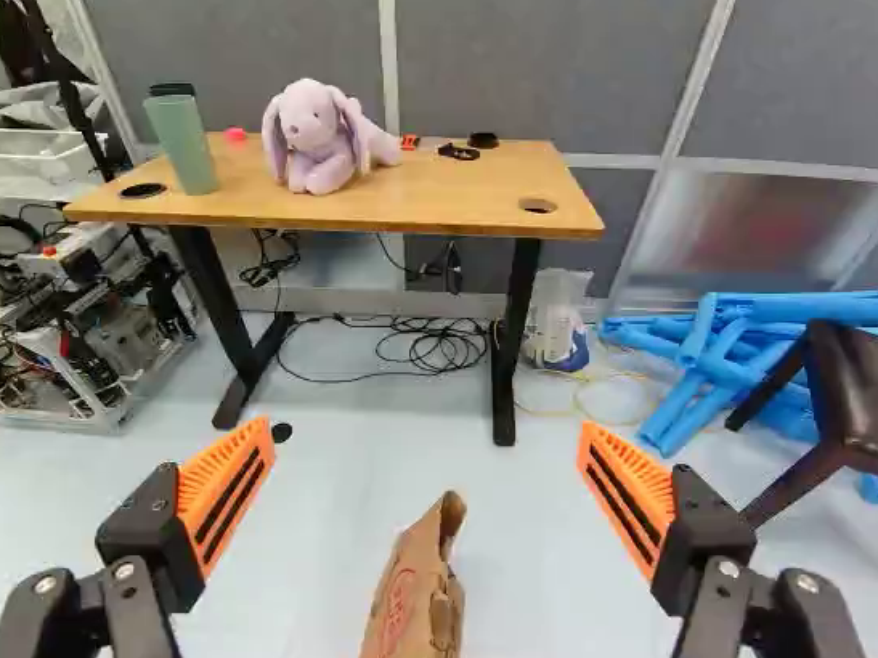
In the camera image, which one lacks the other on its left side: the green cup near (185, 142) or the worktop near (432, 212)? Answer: The green cup
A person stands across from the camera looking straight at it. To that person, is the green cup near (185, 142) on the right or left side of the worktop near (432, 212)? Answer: Right
